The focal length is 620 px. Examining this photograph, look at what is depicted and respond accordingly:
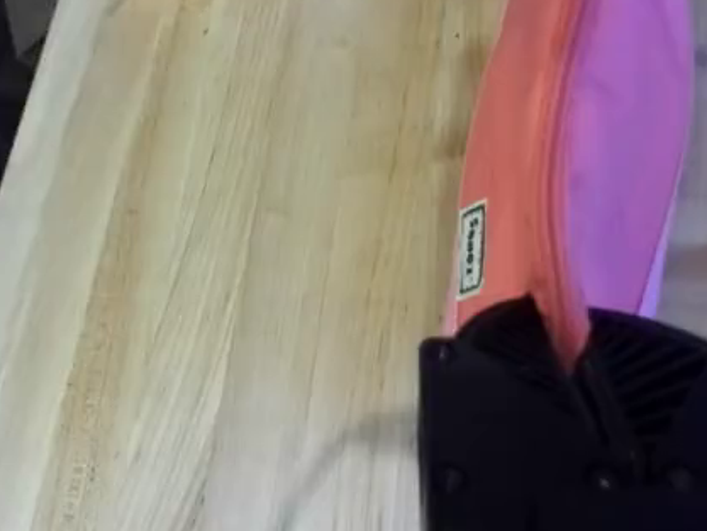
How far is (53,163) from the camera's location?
1.278 ft

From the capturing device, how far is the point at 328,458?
0.273 metres

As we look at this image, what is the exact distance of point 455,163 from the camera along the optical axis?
29.8 cm

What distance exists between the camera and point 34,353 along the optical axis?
0.347 m

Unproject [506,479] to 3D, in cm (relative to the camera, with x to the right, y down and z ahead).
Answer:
(2.7, 3.7, 10.6)

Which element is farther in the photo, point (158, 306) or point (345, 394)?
point (158, 306)

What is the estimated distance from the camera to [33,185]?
389 millimetres

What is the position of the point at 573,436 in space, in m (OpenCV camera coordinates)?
(0.042, 0.033, 0.114)

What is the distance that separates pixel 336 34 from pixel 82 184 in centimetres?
17.1

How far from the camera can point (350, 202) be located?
31.1cm

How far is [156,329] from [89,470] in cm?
7.4

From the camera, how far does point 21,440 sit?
1.090ft

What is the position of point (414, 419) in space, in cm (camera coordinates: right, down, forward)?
(2.7, 6.7, 26.6)

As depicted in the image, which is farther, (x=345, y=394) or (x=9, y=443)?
(x=9, y=443)

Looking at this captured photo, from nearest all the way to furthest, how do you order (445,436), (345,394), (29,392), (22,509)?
(445,436), (345,394), (22,509), (29,392)

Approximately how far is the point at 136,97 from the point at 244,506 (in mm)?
246

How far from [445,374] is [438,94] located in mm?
211

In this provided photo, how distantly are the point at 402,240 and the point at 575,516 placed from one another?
0.210 m

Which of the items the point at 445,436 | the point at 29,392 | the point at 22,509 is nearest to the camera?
the point at 445,436

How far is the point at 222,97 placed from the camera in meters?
0.362

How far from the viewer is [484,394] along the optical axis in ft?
0.420

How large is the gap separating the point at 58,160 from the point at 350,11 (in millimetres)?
196
